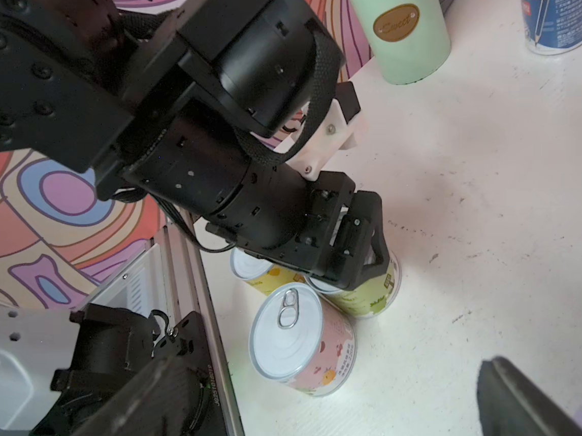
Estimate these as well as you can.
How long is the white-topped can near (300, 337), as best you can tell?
9.4 cm

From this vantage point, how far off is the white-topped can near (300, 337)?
27.6 cm

